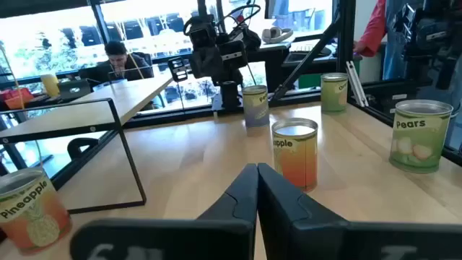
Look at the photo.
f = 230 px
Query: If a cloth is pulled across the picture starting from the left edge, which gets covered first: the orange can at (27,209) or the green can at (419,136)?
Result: The orange can.
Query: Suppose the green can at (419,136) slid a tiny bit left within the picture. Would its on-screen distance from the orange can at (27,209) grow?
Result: No.
